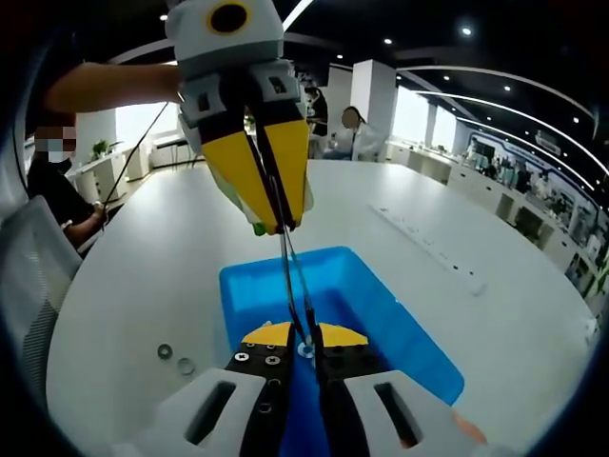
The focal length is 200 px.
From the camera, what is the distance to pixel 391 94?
3.08 metres

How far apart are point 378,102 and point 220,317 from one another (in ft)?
13.73

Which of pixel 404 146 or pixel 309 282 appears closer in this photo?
pixel 309 282

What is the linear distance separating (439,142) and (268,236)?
19.681ft

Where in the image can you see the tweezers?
(291,286)

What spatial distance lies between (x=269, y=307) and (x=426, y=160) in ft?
9.68

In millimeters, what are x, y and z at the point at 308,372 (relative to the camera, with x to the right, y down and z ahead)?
(2, 108, 128)

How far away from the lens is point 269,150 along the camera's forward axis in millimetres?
80

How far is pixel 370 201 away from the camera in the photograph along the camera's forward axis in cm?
44.2

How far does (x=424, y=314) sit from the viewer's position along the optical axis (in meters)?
0.18

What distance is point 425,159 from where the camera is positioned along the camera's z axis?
2.32 m

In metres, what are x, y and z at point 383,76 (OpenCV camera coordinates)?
(1.506, -3.029, 2.821)

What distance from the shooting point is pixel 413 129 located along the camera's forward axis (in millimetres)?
4023

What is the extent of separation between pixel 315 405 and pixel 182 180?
62.1cm

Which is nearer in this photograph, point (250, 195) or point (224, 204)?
point (250, 195)

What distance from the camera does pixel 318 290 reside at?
200 millimetres

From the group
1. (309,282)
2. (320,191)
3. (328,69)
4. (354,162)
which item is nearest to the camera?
(309,282)

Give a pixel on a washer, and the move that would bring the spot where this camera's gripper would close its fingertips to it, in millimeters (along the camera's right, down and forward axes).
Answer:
(306, 351), offset (-4, 35, 16)

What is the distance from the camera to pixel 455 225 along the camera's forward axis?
1.269 feet
